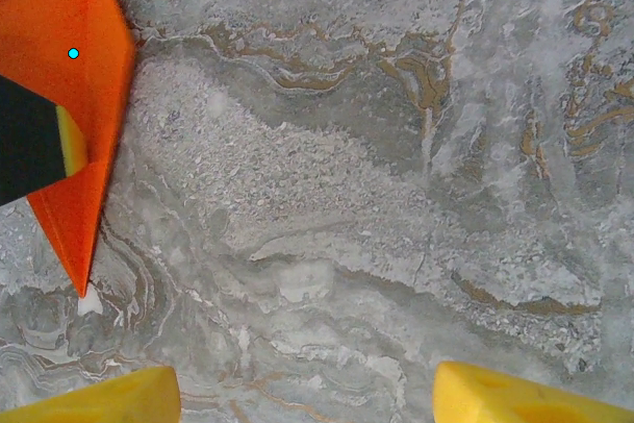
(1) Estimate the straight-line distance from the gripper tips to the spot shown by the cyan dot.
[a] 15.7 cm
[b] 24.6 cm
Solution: b
